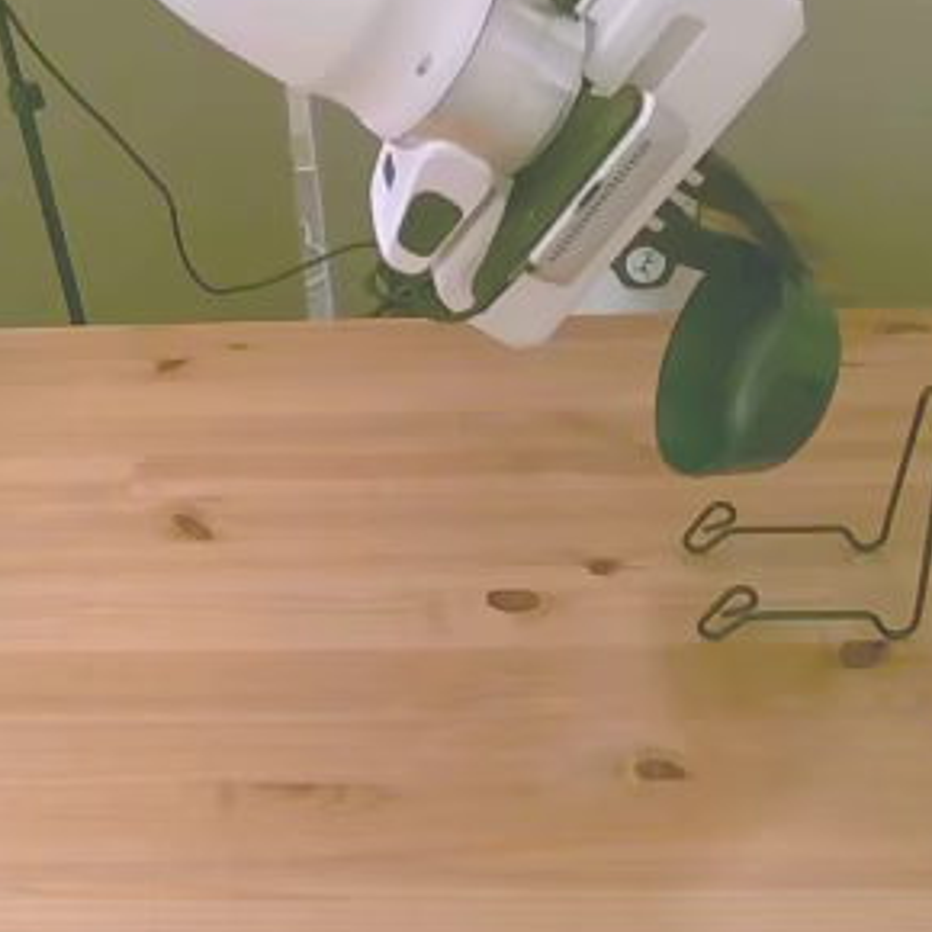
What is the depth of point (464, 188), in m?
0.525
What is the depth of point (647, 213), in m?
0.577
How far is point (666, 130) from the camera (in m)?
0.543
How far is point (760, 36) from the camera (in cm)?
52.1
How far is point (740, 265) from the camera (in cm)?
60.4
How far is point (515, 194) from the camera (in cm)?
55.1
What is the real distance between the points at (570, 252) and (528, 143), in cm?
8.0
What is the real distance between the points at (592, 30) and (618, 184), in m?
0.071
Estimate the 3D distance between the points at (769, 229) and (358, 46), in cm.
22.5
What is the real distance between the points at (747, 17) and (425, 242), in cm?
16.1
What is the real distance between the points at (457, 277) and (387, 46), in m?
0.125
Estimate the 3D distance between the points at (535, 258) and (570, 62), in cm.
10.0
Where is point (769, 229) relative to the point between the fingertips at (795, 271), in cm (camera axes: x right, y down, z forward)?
-2.1, -1.6, -3.1
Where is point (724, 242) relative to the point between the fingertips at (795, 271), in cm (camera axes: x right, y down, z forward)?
-4.1, -1.0, -3.0
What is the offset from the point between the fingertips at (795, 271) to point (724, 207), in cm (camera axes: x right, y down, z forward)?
-4.4, -2.5, -4.3
